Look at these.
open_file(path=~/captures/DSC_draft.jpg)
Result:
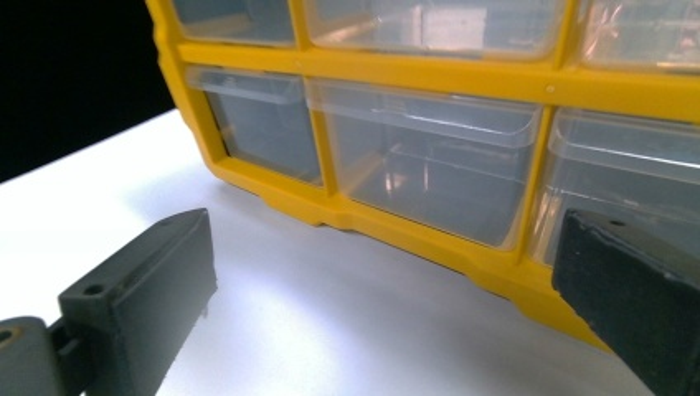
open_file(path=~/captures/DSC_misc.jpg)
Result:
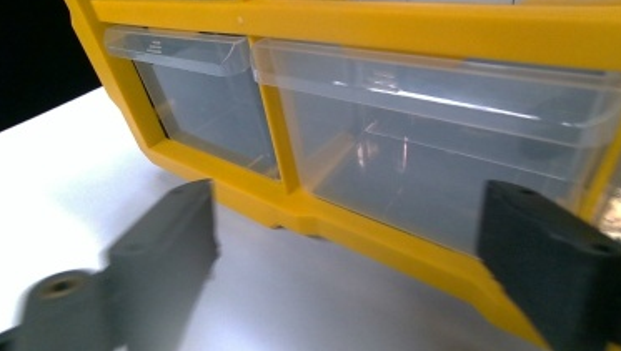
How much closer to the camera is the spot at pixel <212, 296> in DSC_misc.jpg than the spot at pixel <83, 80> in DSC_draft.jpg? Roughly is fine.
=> 50 cm
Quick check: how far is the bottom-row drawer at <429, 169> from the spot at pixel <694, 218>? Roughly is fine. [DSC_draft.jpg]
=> 10 cm
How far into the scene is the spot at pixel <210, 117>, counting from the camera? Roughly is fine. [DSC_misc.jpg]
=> 21 cm
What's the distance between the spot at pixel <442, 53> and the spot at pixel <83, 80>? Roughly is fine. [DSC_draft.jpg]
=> 78 cm
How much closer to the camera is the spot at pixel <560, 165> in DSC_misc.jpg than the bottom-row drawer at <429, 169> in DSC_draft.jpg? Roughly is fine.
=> 9 cm
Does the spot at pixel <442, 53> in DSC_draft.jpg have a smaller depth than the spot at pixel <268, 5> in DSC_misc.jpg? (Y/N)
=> N
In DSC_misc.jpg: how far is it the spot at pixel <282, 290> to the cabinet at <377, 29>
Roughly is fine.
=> 12 cm
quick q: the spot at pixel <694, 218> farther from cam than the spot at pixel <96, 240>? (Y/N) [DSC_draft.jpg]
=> N
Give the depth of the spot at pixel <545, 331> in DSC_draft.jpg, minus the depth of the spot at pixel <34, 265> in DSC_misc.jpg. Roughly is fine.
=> -4 cm
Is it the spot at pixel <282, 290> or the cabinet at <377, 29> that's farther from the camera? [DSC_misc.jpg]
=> the spot at pixel <282, 290>
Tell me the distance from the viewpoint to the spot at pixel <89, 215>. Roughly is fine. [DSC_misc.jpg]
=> 24 cm
